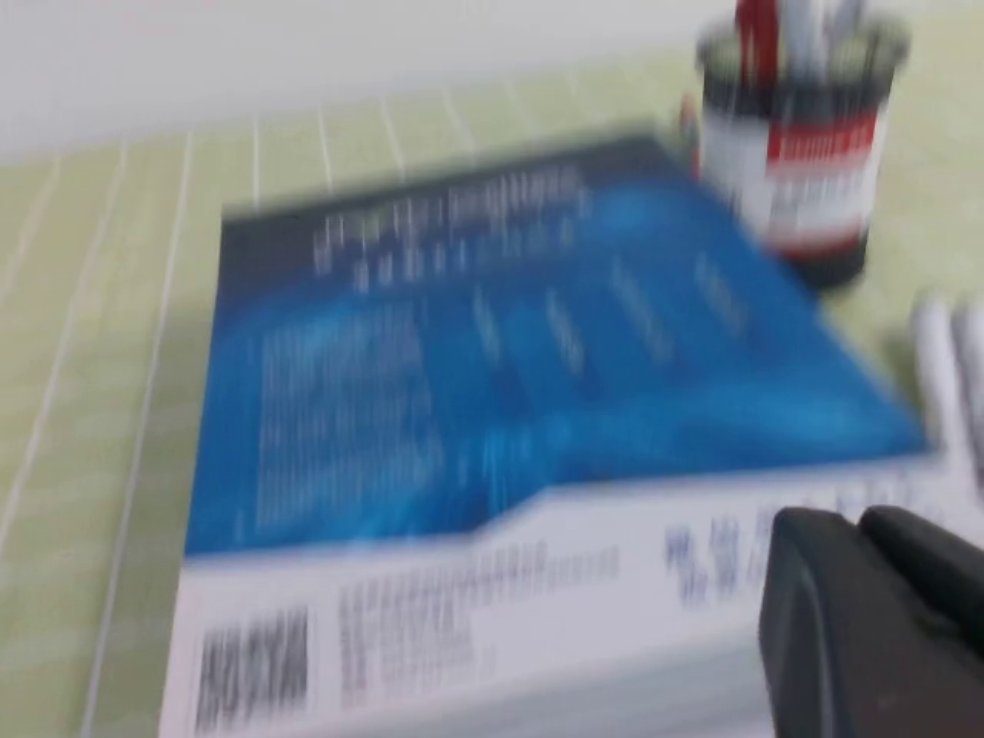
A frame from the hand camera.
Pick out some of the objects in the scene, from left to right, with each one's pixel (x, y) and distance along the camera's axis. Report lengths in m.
blue and white book: [486, 451]; 0.284 m
red marker: [757, 22]; 0.374 m
black pen holder cup: [797, 160]; 0.394 m
white marker: [804, 40]; 0.357 m
white marker: [938, 372]; 0.365 m
white marker: [969, 325]; 0.381 m

